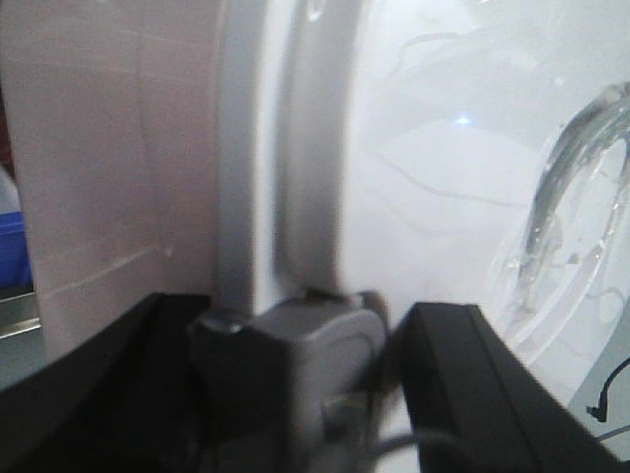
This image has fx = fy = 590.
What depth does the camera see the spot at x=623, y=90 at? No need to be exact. 21 centimeters.
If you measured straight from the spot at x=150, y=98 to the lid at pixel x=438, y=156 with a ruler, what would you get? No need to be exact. 6 centimeters.
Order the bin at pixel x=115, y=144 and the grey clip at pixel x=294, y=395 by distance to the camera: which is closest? The grey clip.
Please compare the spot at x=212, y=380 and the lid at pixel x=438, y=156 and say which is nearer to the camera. The spot at x=212, y=380.
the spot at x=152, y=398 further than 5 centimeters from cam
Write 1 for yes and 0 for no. 1
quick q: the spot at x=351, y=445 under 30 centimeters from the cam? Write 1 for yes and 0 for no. 1
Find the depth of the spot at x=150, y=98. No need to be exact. 10 centimeters.
